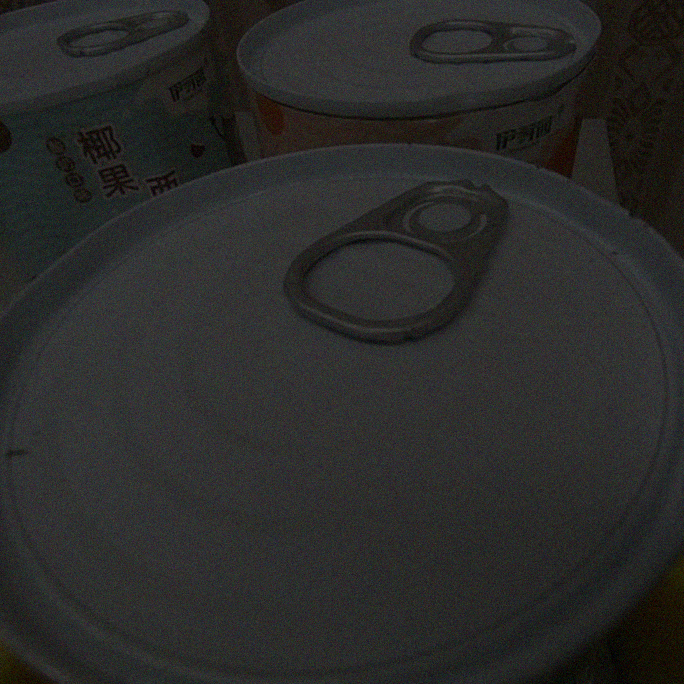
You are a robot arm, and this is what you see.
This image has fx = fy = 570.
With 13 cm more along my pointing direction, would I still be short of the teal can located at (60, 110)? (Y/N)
N
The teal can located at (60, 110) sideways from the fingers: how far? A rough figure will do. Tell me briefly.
My estimate is 6 cm to the left.
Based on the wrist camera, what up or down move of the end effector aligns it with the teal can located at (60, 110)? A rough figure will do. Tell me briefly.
Offset is 7 cm up.
